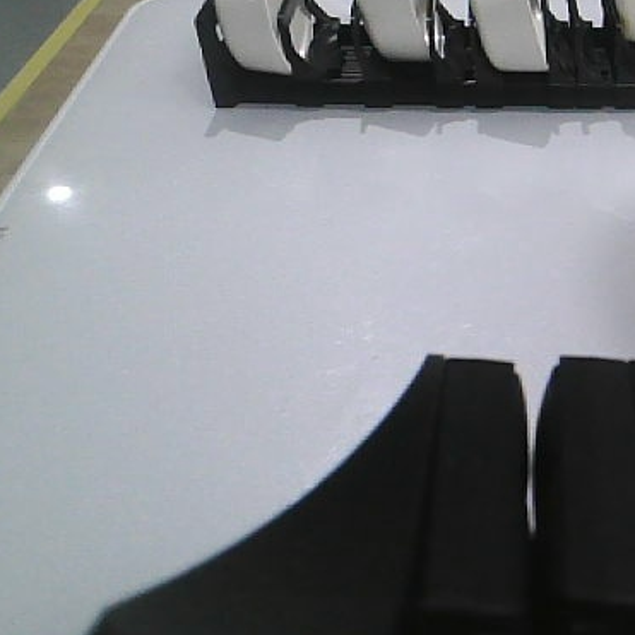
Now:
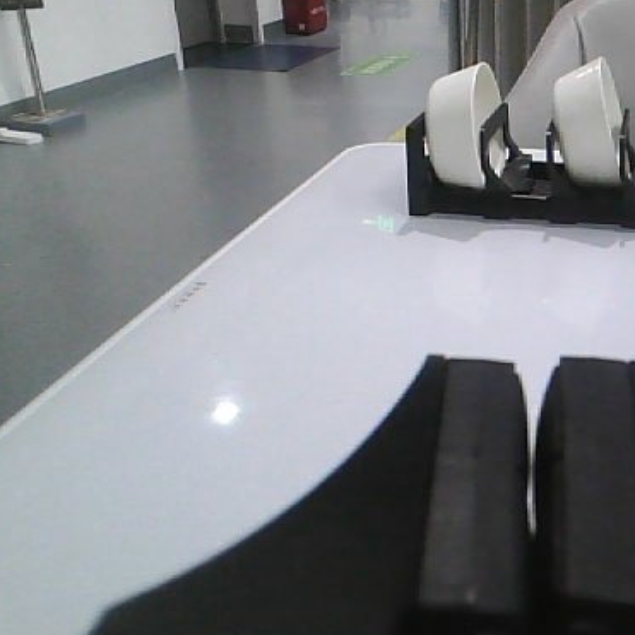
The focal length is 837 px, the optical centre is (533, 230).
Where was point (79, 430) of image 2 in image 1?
out of view
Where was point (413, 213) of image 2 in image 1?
[219, 105]
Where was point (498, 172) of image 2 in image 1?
[305, 51]
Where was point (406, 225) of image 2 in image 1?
[213, 121]
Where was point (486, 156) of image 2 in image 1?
[288, 40]
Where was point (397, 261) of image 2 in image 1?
[211, 174]
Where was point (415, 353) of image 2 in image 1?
[242, 297]
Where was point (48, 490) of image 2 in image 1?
out of view
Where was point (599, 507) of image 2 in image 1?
on the gripper
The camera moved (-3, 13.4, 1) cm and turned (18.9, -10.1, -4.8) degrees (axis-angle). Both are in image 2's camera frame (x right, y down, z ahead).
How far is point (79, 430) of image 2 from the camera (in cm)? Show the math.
Match in image 1: out of view, so can't triangulate
Depth ≈ 43.8 cm
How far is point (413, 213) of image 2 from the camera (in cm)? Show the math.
Match in image 1: (219, 105)
Lens distortion: small
Corrected for the turn = (219, 105) rotated by (-18.9, 10.1, 4.8) degrees = (379, 365)
Shift in y = 365 - 213 = 152 px
Pixels from centre = 365 - 230 = 135 px
Depth = (focal length · move down - pixels from centre · move ahead) / shift = (837 · 13.4 - 135 · 1) / 152 = (11215.8 - 135) / 152 = 11080.8 / 152 = 72.9 cm
